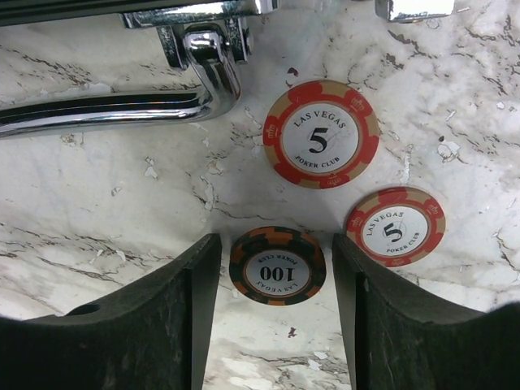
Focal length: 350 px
Before I do anything, I need to know how wide the round orange-black chip at (277, 268) is.
a) 4.0cm b) 2.4cm c) 1.4cm d) 6.8cm
Answer: a
Between the handle at (196, 106) and the round orange-black chip at (277, 268), which is nearer the lens?
a) the handle b) the round orange-black chip
Answer: a
Distance of the handle at (196, 106) relative to the round orange-black chip at (277, 268)?
a) 23.9cm b) 7.5cm c) 42.8cm d) 13.3cm
Answer: b
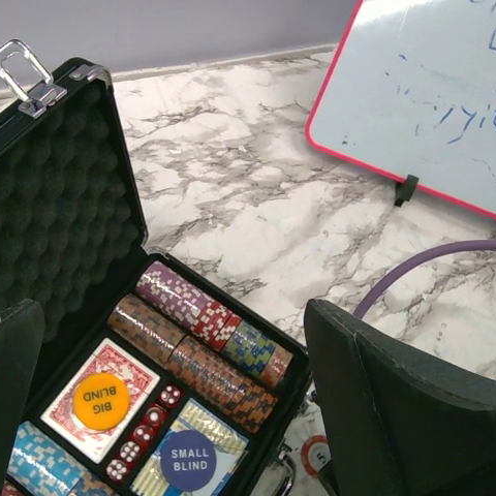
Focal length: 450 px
Before I do anything, I need to know how wide the orange chip is.
a) 4.7cm b) 2.3cm c) 3.3cm
Answer: a
Distance of the orange chip at (100, 403) relative to the briefcase at (173, 379)?
a) 4.3cm b) 6.8cm
Answer: b
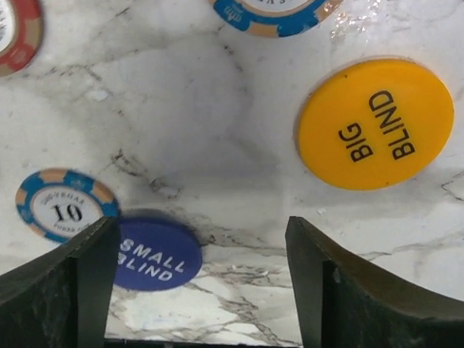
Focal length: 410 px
Before I do anything, I need to know how wide the yellow BIG BLIND button is.
a) 4.8cm b) 7.3cm
Answer: a
